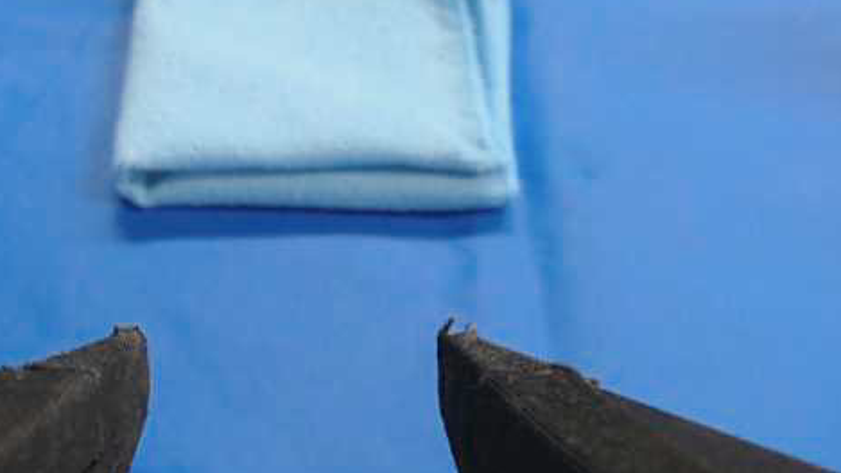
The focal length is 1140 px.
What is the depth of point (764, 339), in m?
0.366
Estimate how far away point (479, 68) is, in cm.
43.7
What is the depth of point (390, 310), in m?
0.378
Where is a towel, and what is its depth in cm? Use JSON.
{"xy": [316, 63], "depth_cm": 44.4}
